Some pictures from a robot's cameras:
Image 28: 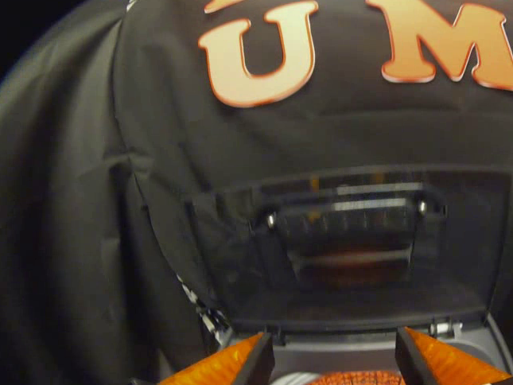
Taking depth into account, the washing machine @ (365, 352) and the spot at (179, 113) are 77.5 cm apart.
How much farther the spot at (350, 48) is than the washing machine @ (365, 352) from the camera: 21.8 cm.
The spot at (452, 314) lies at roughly 22.1 cm from the camera.
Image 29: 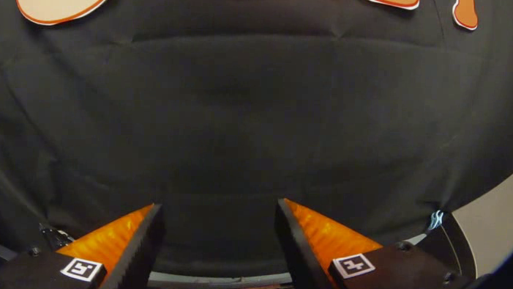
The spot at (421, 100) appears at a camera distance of 45.4 cm.
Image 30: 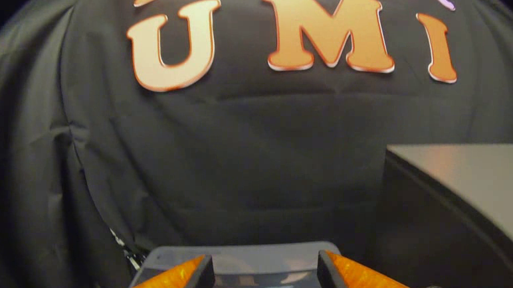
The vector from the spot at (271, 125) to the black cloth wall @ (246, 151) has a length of 11.5 cm.
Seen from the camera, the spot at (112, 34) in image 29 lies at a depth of 29.0 cm.
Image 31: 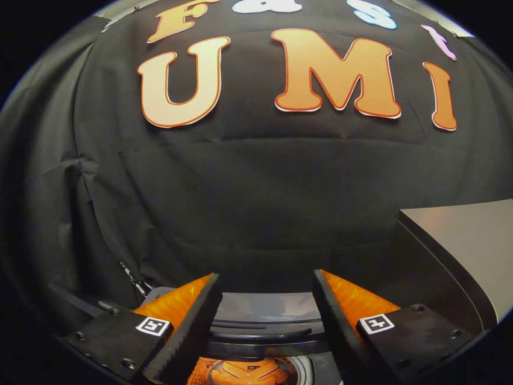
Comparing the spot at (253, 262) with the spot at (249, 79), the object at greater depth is the spot at (253, 262).
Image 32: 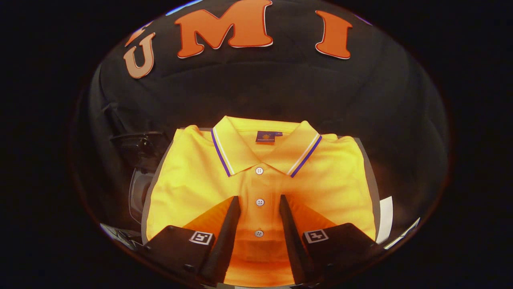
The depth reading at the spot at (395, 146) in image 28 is 51.2 cm.
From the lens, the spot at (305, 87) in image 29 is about 39.9 cm away.
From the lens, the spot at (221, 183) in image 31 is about 57.6 cm away.
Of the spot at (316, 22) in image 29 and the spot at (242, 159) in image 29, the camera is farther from the spot at (242, 159) in image 29.
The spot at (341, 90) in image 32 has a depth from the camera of 45.9 cm.
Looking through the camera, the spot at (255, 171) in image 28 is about 67.9 cm away.
